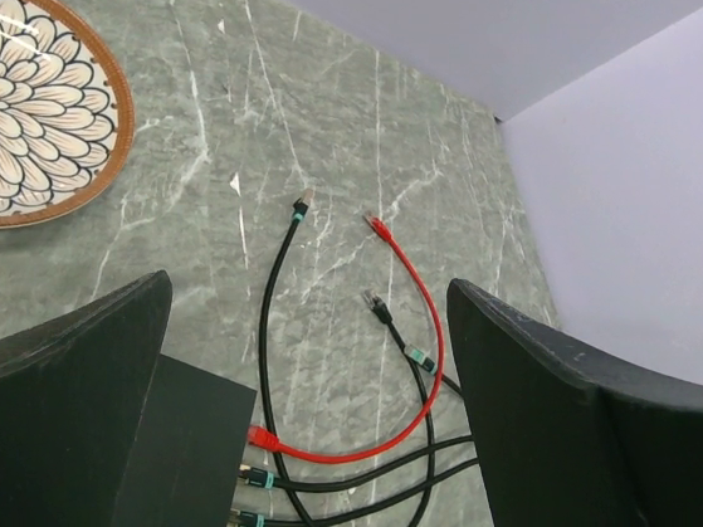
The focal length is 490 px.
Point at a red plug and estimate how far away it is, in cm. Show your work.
Position in the image: (259, 438)
Edge pixels: (247, 432), (279, 444)
Size in pixels = √((279 - 247)² + (444 - 432)²) = 34 px
Real size ≈ 2.7 cm
Distance from the camera = focal length · real size / size in pixels = 490 · 2.7 / 34 = 38.9 cm
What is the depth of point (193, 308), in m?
0.39
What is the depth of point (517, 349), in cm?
9.3
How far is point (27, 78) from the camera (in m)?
0.36
